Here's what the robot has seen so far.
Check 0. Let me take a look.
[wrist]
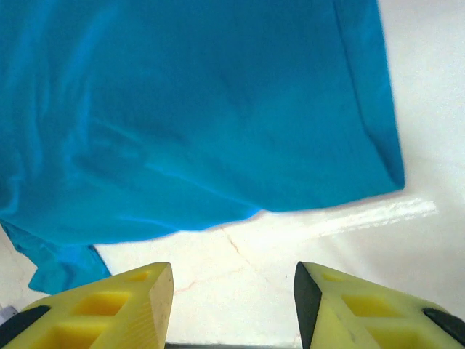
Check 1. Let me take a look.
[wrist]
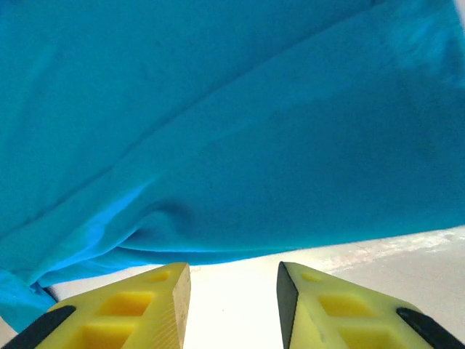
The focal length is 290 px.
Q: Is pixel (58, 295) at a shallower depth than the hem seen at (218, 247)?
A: No
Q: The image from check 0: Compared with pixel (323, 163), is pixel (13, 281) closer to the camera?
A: No
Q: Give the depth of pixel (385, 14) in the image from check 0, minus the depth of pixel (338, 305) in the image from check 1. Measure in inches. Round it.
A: 4 inches
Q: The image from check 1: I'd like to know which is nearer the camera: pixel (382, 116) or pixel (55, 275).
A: Pixel (382, 116)
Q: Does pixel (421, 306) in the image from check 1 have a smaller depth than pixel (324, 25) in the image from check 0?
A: Yes
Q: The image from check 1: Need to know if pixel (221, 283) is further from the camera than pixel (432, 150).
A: Yes
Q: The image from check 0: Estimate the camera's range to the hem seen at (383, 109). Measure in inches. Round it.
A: 7 inches
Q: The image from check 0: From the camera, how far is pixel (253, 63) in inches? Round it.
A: 8 inches
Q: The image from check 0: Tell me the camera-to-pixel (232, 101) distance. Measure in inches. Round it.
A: 9 inches
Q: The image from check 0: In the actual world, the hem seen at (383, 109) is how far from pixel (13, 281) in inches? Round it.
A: 27 inches
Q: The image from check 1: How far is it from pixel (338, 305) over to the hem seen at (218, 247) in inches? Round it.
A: 4 inches
